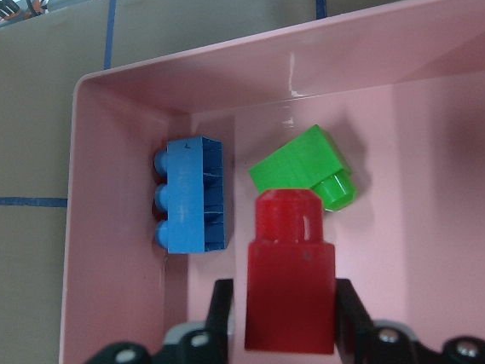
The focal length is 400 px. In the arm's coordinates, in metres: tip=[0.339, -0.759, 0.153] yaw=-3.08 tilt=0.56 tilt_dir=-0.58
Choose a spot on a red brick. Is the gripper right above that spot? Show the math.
Red brick: at (289, 269)
Going straight down, the gripper lands at: (281, 302)
Offset right in the picture ≈ 0.013 m
Offset up in the picture ≈ 0.014 m
Picture right, in the arm's axes = (cos(yaw), sin(yaw)) = (cos(-3.08), sin(-3.08)) = (-0.998, -0.062)
Picture up, in the arm's axes = (-sin(yaw), cos(yaw)) = (0.062, -0.998)
Move = offset right × picture right + offset up × picture up = 0.013 × (-0.998, -0.062) + 0.014 × (0.062, -0.998) = (-0.012, -0.015) m
Target = tip + move = (0.339, -0.759) + (-0.012, -0.015) = (0.327, -0.774) m
Length of the move = √((-0.012)² + (-0.015)²) = 0.019 m
Lined up (within 0.02 m)? 0.019 < 0.02, so yes
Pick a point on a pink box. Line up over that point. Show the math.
Pink box: at (388, 49)
Going straight down, the gripper lands at: (281, 302)
Offset right in the picture ≈ 0.042 m
Offset up in the picture ≈ 0.139 m
Picture right, in the arm's axes = (cos(yaw), sin(yaw)) = (cos(-3.08), sin(-3.08)) = (-0.998, -0.062)
Picture up, in the arm's axes = (-sin(yaw), cos(yaw)) = (0.062, -0.998)
Move = offset right × picture right + offset up × picture up = 0.042 × (-0.998, -0.062) + 0.139 × (0.062, -0.998) = (-0.033, -0.141) m
Target = tip + move = (0.339, -0.759) + (-0.033, -0.141) = (0.306, -0.900) m
Length of the move = √((-0.033)² + (-0.141)²) = 0.145 m
Lined up before moving (within 0.02 m)? 0.145 ≥ 0.02, so no
